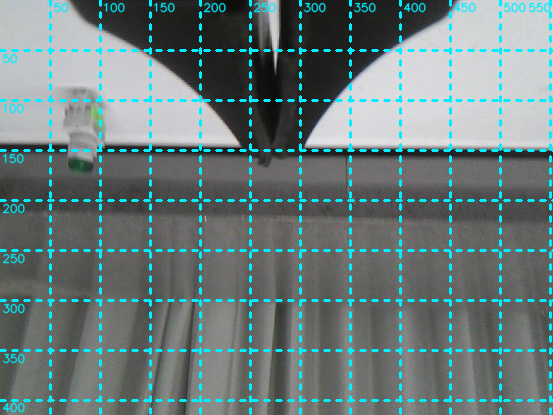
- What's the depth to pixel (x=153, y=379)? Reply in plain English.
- I'd say 106.4 centimetres.
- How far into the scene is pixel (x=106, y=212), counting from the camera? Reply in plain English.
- Depth: 52.4 centimetres.
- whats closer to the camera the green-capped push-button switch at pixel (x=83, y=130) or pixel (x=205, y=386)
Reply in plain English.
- The green-capped push-button switch at pixel (x=83, y=130) is in front.
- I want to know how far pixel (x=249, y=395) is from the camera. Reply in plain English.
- About 106.4 centimetres from the camera.
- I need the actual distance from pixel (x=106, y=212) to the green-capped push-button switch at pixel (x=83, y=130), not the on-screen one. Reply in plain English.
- About 11.9 centimetres, straight-line.
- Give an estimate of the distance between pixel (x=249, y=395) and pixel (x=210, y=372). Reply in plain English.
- Estimated: 11.3 centimetres.
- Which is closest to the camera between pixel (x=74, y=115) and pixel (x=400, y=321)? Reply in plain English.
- Pixel (x=74, y=115), by the look of it.
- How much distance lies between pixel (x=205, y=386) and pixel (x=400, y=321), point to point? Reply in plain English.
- approx 52.3 centimetres
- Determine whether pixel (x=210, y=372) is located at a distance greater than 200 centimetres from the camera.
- No
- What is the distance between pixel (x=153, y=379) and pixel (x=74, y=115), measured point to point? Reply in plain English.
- Approximately 80.4 centimetres.
